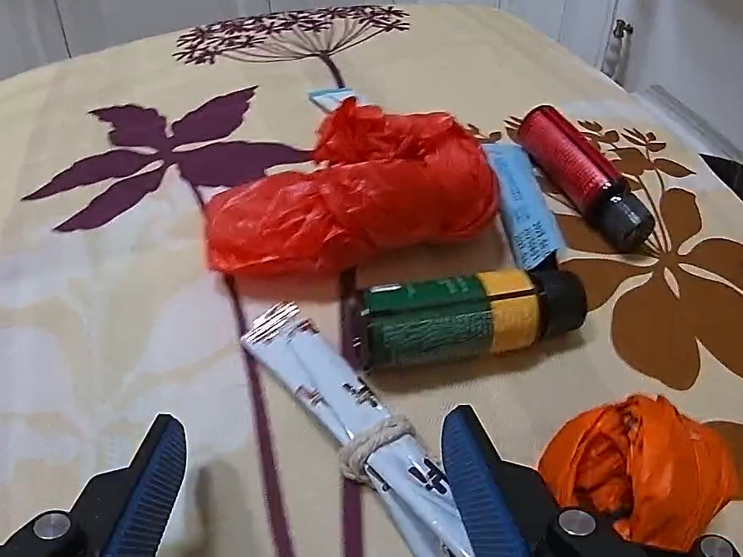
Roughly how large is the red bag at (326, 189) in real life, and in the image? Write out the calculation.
Actual span: about 9.2 cm
Edge pixels: (207, 221), (481, 149)
Span in pixels = sqrt((481 - 207)^2 + (221 - 149)^2) = 283 px
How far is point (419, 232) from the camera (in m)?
0.156
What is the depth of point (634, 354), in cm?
14.2
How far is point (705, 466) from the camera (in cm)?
8.3
